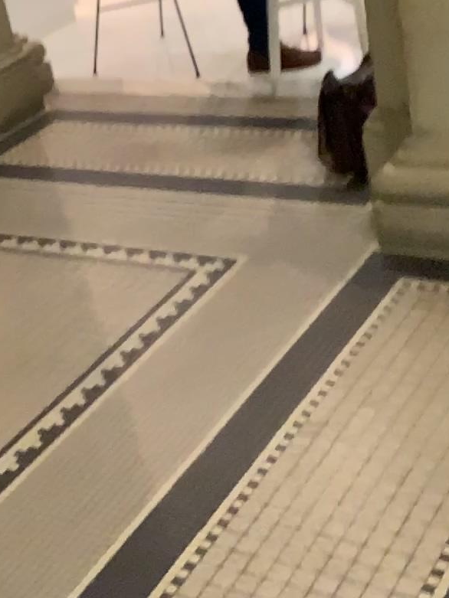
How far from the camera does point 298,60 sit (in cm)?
441

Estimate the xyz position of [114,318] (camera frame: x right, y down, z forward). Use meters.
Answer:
(-0.28, 0.05, 3.11)

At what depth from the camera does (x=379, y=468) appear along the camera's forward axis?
2.41 meters

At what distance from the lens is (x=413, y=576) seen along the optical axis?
7.05ft

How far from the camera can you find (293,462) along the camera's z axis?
2475 millimetres

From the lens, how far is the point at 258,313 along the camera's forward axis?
9.92ft

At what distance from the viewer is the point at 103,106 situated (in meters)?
4.57

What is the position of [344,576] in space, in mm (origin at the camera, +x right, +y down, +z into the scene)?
(206, 474, 2175)

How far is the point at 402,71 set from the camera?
9.95 ft

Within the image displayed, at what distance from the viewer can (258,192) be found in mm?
3664

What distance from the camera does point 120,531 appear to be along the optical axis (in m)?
2.38
